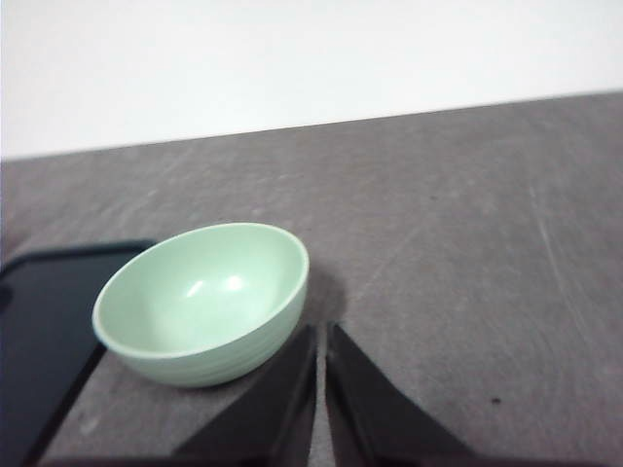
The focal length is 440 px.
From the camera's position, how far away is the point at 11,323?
36.0cm

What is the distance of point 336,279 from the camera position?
35.9cm

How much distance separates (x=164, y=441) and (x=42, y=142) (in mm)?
672

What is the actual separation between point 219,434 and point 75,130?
2.579 ft

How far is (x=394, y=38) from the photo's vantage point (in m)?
0.639

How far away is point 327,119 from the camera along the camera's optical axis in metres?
0.704

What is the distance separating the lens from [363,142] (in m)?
0.615

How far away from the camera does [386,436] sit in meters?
0.072

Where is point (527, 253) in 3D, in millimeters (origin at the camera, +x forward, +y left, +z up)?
(352, -165, -17)

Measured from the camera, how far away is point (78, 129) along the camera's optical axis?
2.384 feet

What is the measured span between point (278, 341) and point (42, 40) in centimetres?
65.3

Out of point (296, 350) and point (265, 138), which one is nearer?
point (296, 350)

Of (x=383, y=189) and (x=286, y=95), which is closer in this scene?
(x=383, y=189)

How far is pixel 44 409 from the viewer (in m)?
0.276

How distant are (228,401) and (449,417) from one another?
0.129 m

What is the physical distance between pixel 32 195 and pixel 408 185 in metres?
0.505

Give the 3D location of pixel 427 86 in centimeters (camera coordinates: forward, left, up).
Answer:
(67.2, -16.4, 22.3)

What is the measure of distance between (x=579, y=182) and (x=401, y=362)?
0.958 ft

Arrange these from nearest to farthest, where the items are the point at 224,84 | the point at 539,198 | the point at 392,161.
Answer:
1. the point at 539,198
2. the point at 392,161
3. the point at 224,84

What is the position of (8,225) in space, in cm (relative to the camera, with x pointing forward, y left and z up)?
(53.3, 37.6, 0.9)

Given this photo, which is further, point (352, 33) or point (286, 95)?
point (286, 95)

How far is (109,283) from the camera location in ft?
0.974

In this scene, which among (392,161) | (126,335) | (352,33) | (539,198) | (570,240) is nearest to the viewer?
(126,335)
